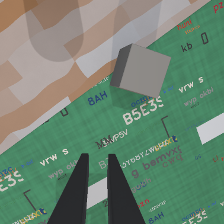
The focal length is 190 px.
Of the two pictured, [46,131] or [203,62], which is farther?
[203,62]

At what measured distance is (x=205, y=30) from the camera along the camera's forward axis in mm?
246

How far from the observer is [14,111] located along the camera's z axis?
206mm

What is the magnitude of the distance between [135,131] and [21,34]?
0.573ft

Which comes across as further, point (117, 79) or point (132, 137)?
point (132, 137)

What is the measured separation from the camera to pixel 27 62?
20.0 centimetres

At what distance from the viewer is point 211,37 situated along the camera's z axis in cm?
24.9

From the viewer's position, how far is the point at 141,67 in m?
0.187

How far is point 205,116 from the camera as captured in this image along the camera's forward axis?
0.270 metres

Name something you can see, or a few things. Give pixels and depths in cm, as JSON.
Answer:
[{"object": "cube", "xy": [140, 70], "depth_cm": 18.8}]

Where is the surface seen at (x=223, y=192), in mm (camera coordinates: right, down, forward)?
(172, 126, 304)

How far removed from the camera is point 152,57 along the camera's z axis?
0.617 feet

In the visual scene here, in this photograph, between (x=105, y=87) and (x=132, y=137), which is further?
(x=132, y=137)

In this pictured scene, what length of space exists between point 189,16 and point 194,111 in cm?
12.0

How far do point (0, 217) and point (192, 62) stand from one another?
31.1 cm

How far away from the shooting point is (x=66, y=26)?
20.3 centimetres

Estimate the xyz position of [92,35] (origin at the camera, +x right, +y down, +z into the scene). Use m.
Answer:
(-0.022, -0.086, 0.212)

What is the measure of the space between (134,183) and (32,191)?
0.135 meters
